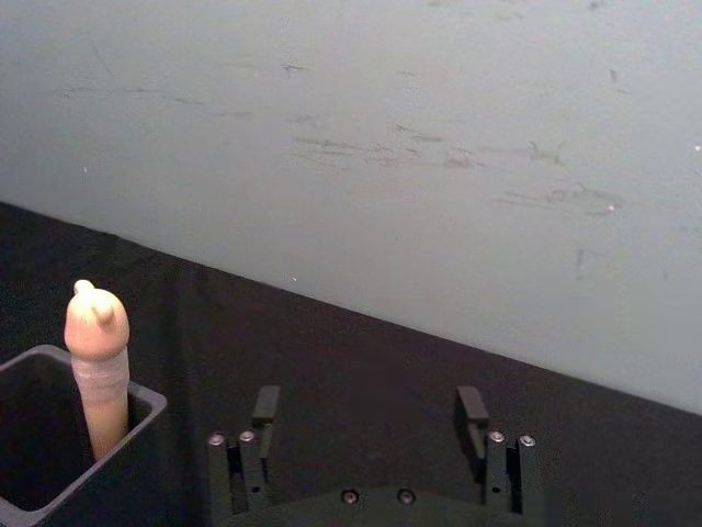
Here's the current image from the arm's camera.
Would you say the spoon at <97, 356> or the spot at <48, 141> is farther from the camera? spot at <48, 141>
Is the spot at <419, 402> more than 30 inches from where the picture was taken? no
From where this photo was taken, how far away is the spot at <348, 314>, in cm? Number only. 42.0
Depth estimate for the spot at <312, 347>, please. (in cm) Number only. 37.9
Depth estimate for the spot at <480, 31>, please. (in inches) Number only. 12.0
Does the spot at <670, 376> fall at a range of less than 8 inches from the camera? no
